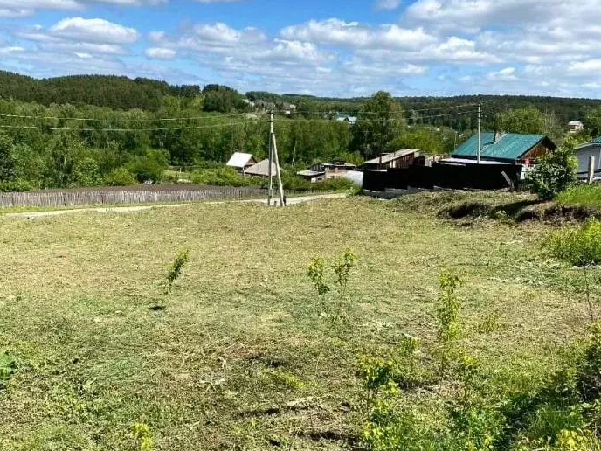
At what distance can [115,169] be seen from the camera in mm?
57248

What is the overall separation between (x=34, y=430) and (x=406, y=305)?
4.92 m

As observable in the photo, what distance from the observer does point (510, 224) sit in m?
15.3

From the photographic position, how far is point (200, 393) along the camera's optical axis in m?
5.14

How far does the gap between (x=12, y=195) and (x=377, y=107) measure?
162ft

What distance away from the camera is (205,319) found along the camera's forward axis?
7221mm

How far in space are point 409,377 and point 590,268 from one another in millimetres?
5607

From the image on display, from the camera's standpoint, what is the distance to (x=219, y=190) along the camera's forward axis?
40881 mm

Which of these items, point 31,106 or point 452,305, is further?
point 31,106

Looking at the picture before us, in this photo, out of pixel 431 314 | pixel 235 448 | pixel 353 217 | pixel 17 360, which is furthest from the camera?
pixel 353 217

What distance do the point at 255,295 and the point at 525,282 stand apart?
4270mm

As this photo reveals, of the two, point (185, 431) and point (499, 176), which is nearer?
point (185, 431)

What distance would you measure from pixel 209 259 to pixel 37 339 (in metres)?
5.43

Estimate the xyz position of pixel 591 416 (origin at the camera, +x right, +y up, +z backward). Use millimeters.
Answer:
(2069, -1366, -3974)

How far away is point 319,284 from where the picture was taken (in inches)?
312

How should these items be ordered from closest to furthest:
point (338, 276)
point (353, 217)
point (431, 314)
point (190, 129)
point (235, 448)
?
1. point (235, 448)
2. point (431, 314)
3. point (338, 276)
4. point (353, 217)
5. point (190, 129)

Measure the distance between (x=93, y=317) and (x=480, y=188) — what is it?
1873cm

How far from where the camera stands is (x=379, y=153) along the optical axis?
71.8 meters

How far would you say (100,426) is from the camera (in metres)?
4.64

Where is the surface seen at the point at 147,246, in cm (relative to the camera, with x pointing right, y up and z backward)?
(-403, -56, -1386)

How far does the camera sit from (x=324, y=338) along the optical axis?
20.8 ft

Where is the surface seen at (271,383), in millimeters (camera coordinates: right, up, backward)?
(-293, -1565, -5286)

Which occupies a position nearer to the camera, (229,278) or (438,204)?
(229,278)
